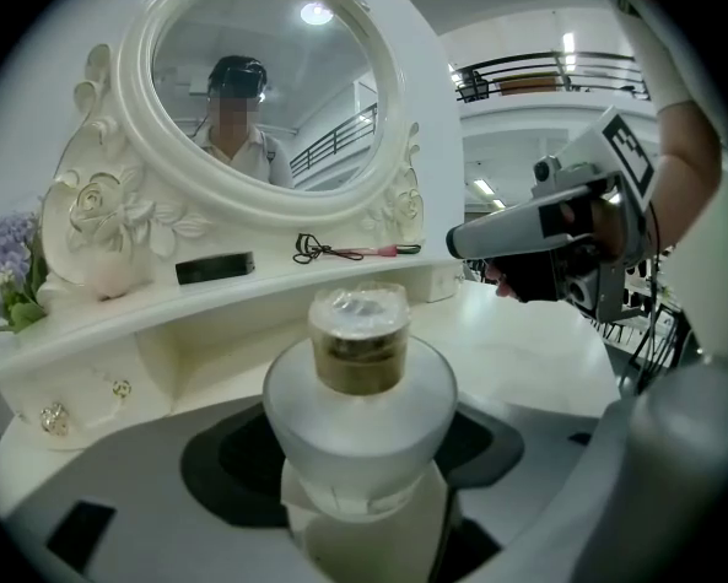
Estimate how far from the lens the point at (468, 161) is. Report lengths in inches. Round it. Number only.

113

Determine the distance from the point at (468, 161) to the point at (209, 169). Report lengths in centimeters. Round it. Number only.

418

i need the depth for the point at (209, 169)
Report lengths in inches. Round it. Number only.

6

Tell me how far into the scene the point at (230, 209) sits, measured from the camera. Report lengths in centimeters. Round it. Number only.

17

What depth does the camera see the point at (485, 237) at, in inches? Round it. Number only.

4

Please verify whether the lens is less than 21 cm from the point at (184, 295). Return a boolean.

True

